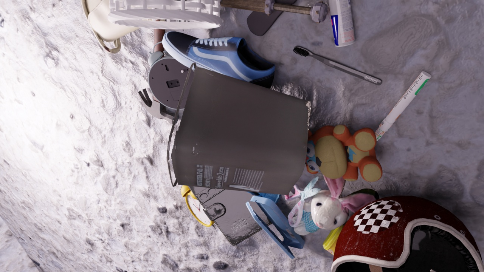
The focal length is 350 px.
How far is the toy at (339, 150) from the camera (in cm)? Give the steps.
Edges: (306, 167), (381, 167)
Actual size across the line of sight: about 14.2 cm
Size in the image = 381 - 306 = 75 px
Distance = focal length * actual size / size in the image = 350 * 14.2 / 75 = 66.3 cm
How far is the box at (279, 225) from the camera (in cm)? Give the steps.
Edges: (253, 195), (299, 248)
Actual size across the line of sight: about 16.4 cm
Size in the image = sqrt((299 - 253)^2 + (248 - 195)^2) = 70 px
Distance = focal length * actual size / size in the image = 350 * 16.4 / 70 = 82.0 cm
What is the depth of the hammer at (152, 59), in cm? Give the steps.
Edges: (157, 29), (173, 123)
Actual size across the line of sight: about 22.7 cm
Size in the image = sqrt((173 - 157)^2 + (123 - 29)^2) = 95 px
Distance = focal length * actual size / size in the image = 350 * 22.7 / 95 = 83.6 cm
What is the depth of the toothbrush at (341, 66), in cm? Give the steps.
Edges: (293, 48), (382, 82)
Actual size across the line of sight: about 16.9 cm
Size in the image = sqrt((382 - 293)^2 + (82 - 48)^2) = 95 px
Distance = focal length * actual size / size in the image = 350 * 16.9 / 95 = 62.3 cm
